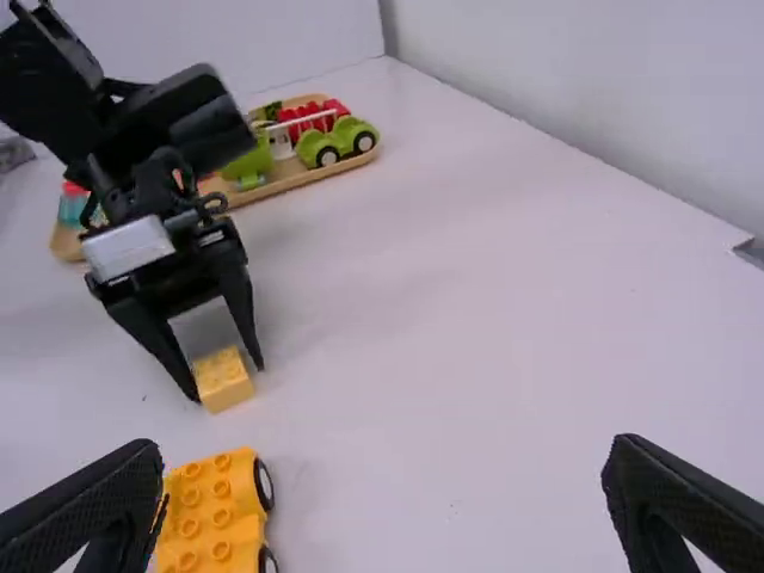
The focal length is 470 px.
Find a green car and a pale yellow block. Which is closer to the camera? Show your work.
Green car: at (353, 136), depth: about 54.1 cm
Pale yellow block: at (223, 382), depth: about 30.6 cm
Depths: 30.6 < 54.1
Answer: pale yellow block
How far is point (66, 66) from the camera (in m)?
0.276
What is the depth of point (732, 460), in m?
0.240
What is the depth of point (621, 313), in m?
0.324
